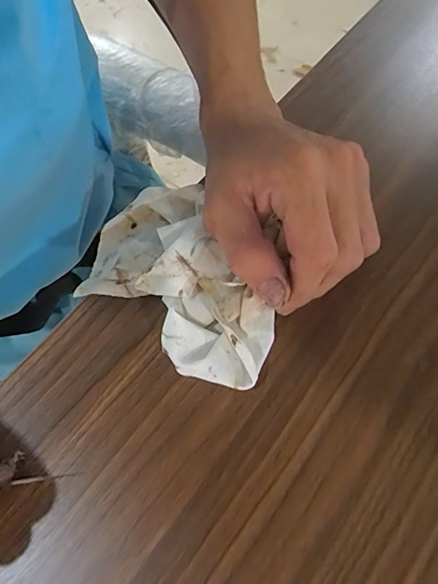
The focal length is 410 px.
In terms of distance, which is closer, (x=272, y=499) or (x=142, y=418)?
(x=272, y=499)

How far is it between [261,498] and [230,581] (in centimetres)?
3.6

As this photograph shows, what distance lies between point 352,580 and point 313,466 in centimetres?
4.7

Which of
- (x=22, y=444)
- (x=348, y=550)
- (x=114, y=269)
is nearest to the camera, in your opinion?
(x=348, y=550)

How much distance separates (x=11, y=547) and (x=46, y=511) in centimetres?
2.1

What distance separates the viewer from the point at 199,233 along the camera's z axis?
232mm

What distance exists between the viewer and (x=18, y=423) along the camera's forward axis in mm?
216

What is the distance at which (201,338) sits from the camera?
21.7 cm

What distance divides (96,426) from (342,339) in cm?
13.9

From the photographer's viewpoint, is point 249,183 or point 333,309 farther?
point 333,309

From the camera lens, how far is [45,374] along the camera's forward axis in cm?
22.9

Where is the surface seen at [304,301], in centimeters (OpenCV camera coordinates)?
(4.3, 0.5, 20.7)

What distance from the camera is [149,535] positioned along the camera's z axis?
19.3 cm

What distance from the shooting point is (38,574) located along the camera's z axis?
0.19 m

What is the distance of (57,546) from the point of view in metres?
0.19

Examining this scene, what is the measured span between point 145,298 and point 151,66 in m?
0.27

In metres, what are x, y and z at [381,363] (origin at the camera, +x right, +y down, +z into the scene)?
(0.086, 0.038, 0.220)

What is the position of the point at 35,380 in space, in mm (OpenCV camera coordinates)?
(-100, 49, 227)

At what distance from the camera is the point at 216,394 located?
216mm

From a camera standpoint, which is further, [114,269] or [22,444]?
[114,269]

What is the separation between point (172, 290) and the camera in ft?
0.73

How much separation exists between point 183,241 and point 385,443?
0.15 metres

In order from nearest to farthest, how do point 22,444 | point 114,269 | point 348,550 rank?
point 348,550
point 22,444
point 114,269
